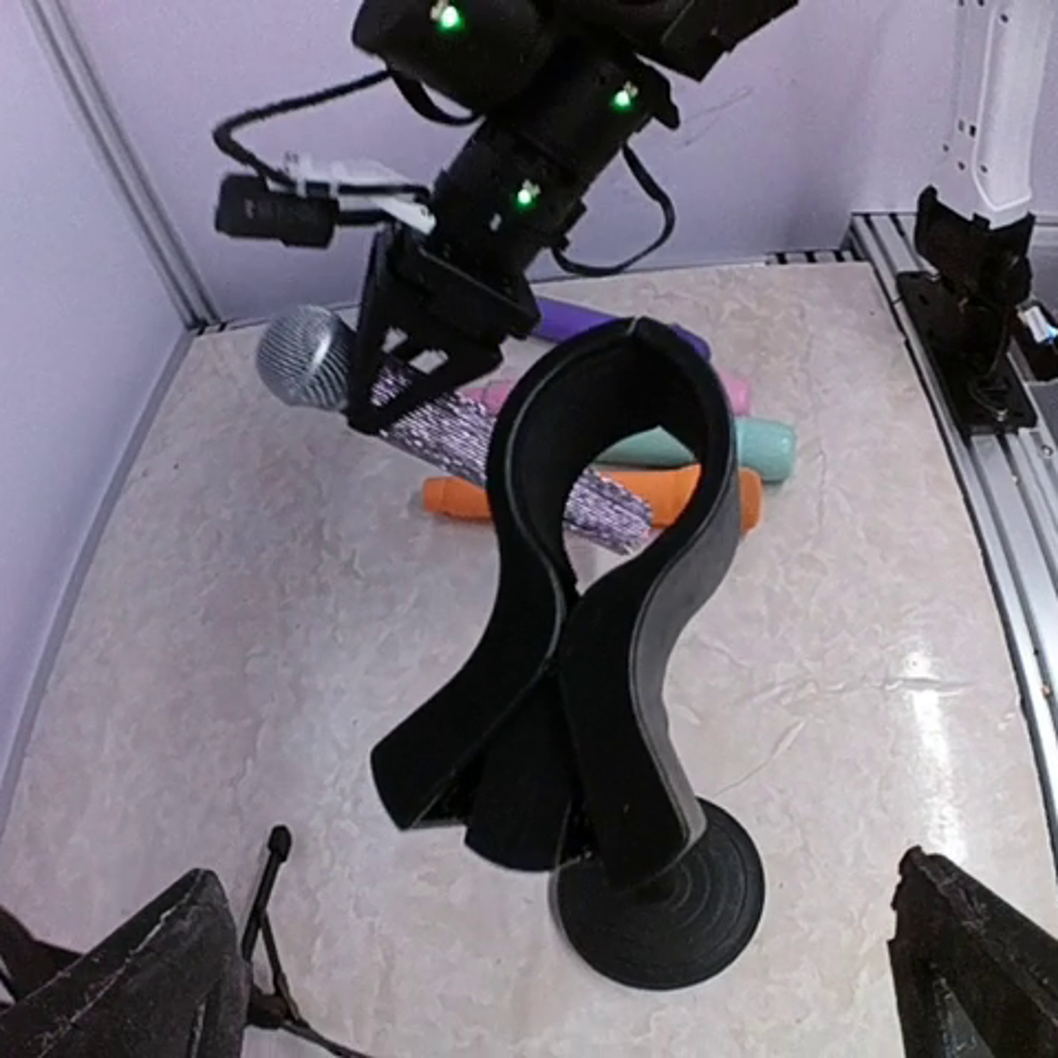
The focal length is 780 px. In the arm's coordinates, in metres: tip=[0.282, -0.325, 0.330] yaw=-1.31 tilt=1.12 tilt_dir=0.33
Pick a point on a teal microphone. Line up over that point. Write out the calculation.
Teal microphone: at (765, 441)
Spot straight below the gripper: (666, 1009)
Gap right in the image ≈ 0.100 m
Gap up in the image ≈ 0.338 m
Image right, in the arm's axes = (cos(yaw), sin(yaw)) = (cos(-1.31), sin(-1.31)) = (0.258, -0.966)
Image up, in the arm's axes = (-sin(yaw), cos(yaw)) = (0.966, 0.258)
Move = gap right × image right + gap up × image up = 0.100 × (0.258, -0.966) + 0.338 × (0.966, 0.258) = (0.352, -0.009) m
New position = tip + move = (0.282, -0.325) + (0.352, -0.009) = (0.634, -0.334) m
Length of the move = √(0.352² + (-0.009)²) = 0.352 m
Lined up before the move (within 0.02 m)? 0.352 ≥ 0.02, so no
